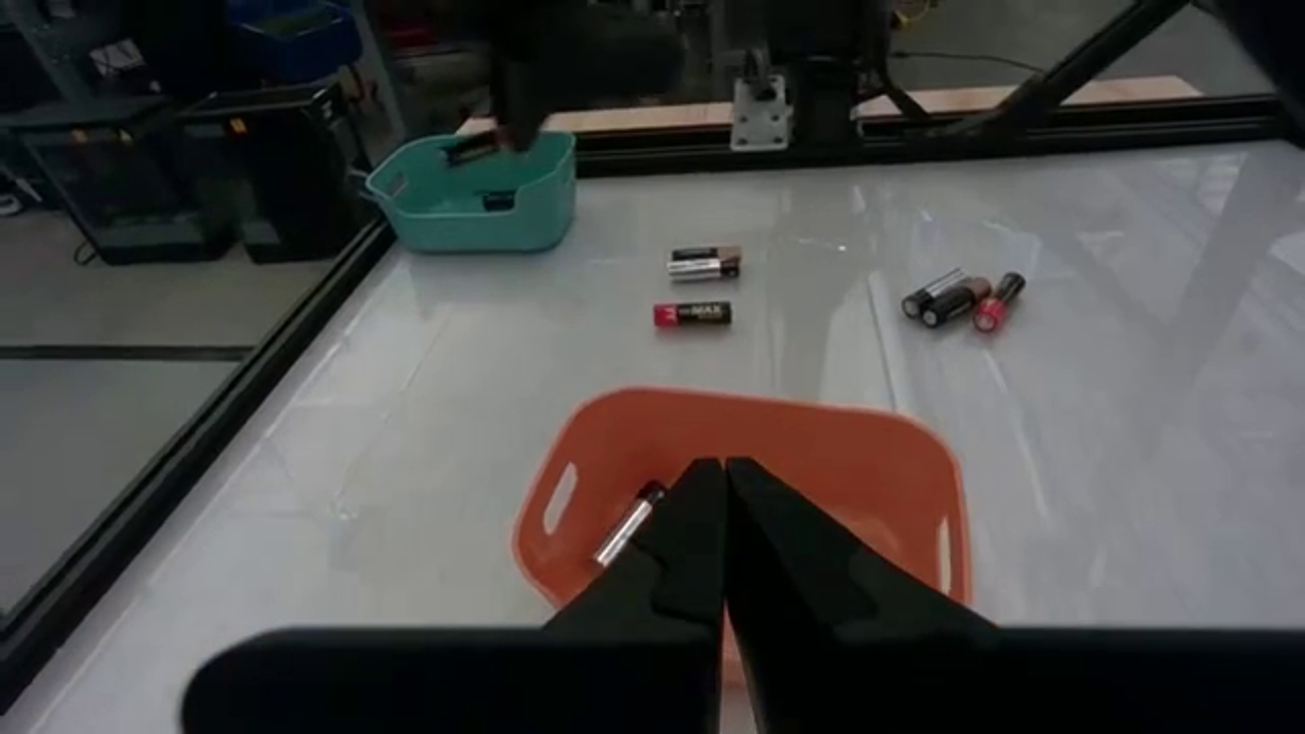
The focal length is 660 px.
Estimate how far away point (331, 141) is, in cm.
209.2
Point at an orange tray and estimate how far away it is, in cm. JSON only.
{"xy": [863, 459], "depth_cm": 26.9}
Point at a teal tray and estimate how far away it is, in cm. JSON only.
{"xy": [429, 192], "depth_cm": 56.9}
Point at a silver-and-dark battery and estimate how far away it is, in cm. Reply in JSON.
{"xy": [918, 302], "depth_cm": 39.2}
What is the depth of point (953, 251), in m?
0.448
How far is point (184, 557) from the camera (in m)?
0.317
